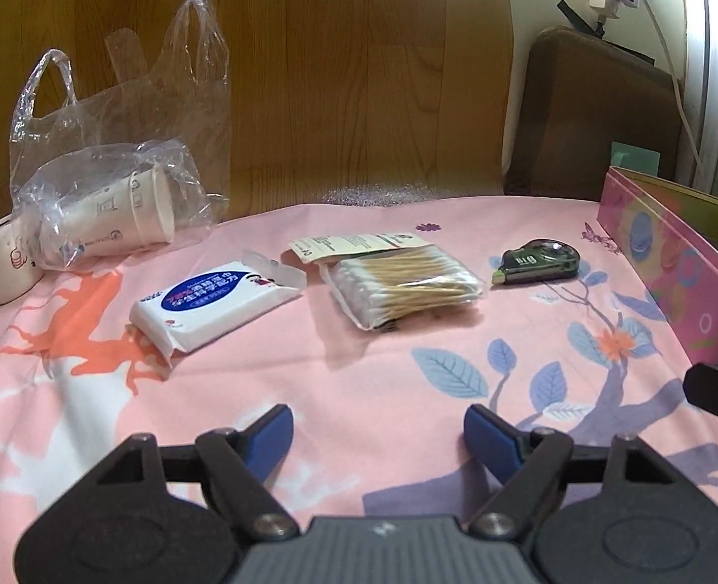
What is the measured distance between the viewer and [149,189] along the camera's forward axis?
323 millimetres

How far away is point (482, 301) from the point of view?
0.778 ft

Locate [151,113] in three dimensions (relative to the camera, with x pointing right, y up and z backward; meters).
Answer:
(-0.238, 0.207, -0.349)

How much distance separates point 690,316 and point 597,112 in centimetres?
37.5

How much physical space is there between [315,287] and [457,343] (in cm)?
10.6

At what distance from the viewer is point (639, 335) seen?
0.187 metres

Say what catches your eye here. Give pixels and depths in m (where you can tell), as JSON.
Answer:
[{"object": "white mug", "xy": [3, 267]}, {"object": "pink floral cloth", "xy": [375, 376], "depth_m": 0.183}, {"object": "white tissue pack", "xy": [213, 304], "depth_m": 0.221}, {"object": "pink biscuit tin", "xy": [689, 275], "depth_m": 0.185}, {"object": "green correction-tape dispenser", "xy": [537, 262], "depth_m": 0.259}]

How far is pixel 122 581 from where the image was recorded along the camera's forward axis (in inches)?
1.43

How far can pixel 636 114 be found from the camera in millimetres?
416

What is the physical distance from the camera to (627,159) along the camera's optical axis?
40.8 centimetres

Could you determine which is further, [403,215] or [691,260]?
[403,215]

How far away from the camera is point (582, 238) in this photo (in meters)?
0.331

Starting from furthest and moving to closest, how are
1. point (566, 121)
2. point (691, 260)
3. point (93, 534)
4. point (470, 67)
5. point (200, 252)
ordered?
point (566, 121)
point (470, 67)
point (200, 252)
point (691, 260)
point (93, 534)

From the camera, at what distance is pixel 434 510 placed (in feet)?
0.386

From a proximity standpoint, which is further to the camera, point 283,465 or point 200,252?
point 200,252

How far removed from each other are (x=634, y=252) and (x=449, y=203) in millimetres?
207

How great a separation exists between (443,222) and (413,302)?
0.592 ft

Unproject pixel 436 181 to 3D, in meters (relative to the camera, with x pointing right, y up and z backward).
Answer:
(0.099, 0.145, -0.469)
